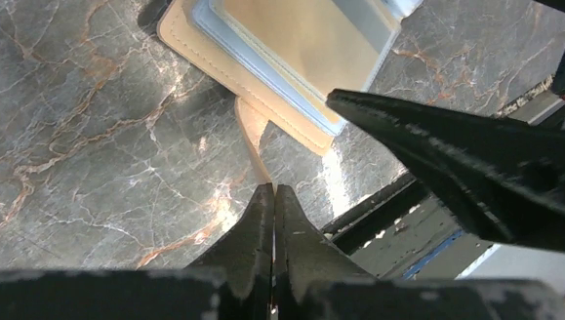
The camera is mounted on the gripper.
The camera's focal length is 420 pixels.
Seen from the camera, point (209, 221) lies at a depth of 0.204 m.
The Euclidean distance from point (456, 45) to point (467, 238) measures 0.179 m.
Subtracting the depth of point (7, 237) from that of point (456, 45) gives 0.102 m.
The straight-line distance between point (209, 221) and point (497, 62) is 0.226 m.
